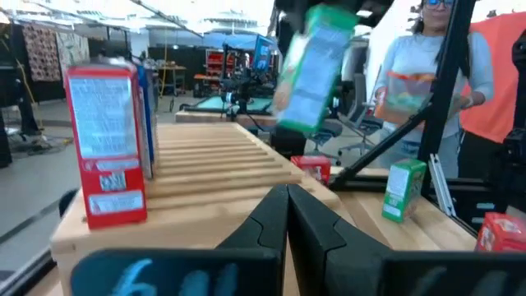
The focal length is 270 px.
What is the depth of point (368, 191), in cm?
68.6
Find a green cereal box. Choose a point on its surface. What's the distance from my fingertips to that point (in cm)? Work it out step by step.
Where the fingertips would meet: at (289, 197), depth ≈ 11.0 cm
Green cereal box: at (408, 169), depth ≈ 52.1 cm
Forward = object depth - fingertip depth = 52.1 - 11.0 = 41.1 cm
Right of the fingertips ≈ 27.1 cm
Down from the fingertips ≈ 1.9 cm
Straight-line distance = √(forward² + right² + down²) = √(41.1² + 27.1² + 1.9²) = 49.3 cm
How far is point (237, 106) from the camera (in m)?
1.792
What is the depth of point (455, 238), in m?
0.505
